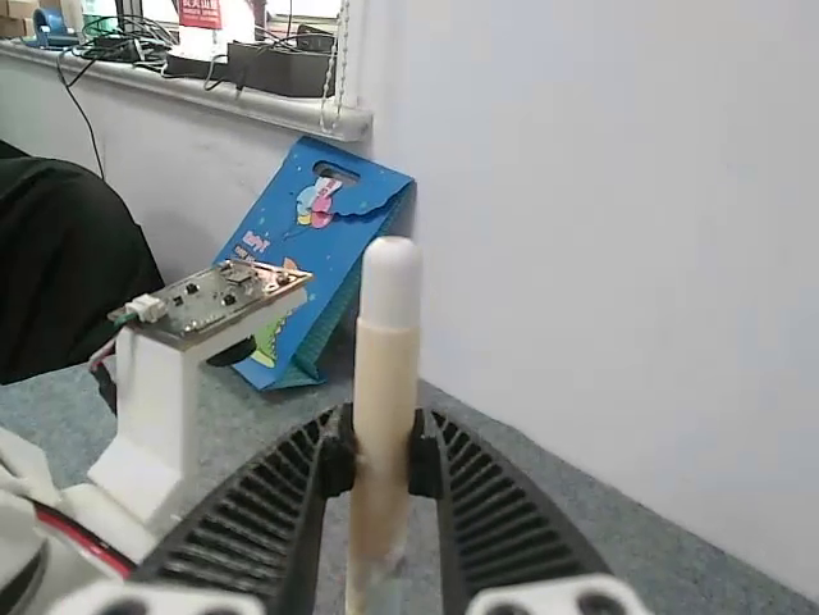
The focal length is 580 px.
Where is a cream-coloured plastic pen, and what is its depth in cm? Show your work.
Position in the image: (385, 372)
Edge pixels: (353, 425), (412, 427)
Apparent size = √((412 - 353)² + (427 - 425)²) = 59 px
True size ≈ 1.3 cm
Distance from the camera = focal length × true size / apparent size = 580 × 1.3 / 59 = 12.8 cm
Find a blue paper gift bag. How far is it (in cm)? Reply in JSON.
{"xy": [314, 256], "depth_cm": 59.7}
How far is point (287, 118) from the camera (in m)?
0.65
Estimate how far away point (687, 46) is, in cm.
39.8
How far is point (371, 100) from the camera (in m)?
0.60
